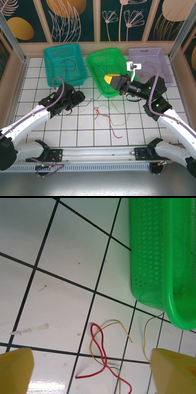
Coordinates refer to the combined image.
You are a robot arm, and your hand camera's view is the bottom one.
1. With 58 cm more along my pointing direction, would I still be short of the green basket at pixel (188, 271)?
Nope.
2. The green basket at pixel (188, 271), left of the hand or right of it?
right
